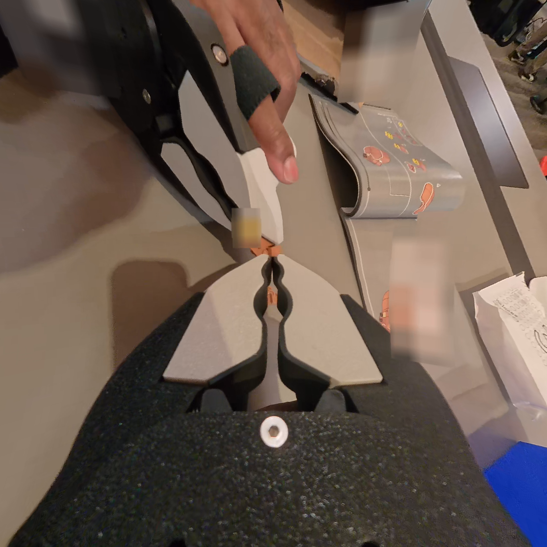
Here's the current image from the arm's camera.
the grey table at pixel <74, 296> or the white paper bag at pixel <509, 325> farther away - the white paper bag
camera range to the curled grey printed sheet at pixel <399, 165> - 22.3 cm
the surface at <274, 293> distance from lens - 18.6 cm
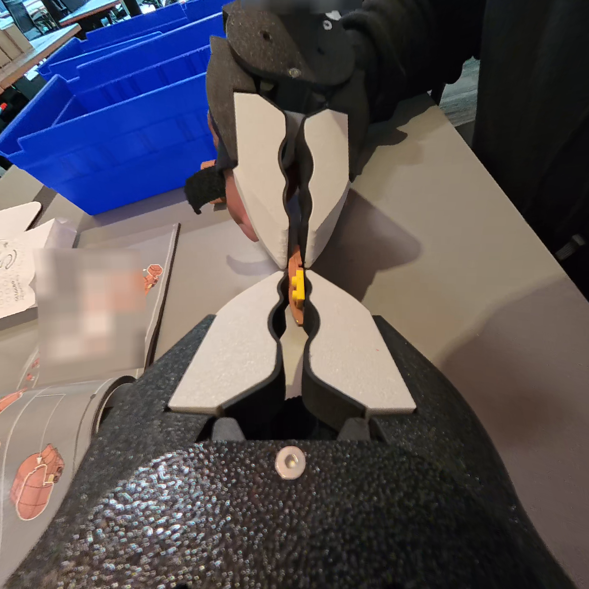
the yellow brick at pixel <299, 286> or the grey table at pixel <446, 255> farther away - the grey table
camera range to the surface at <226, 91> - 12.7 cm
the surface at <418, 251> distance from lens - 20.6 cm
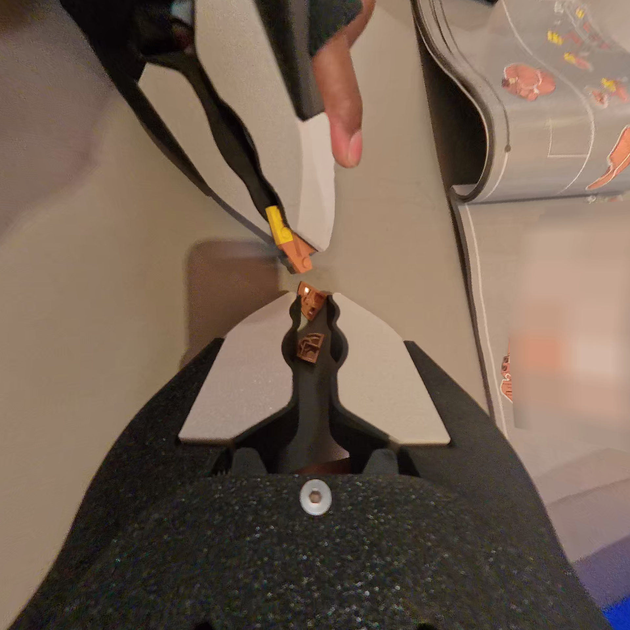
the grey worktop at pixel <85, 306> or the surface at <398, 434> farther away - the grey worktop at pixel <85, 306>
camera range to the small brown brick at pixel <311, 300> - 14.6 cm
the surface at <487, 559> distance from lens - 4.3 cm
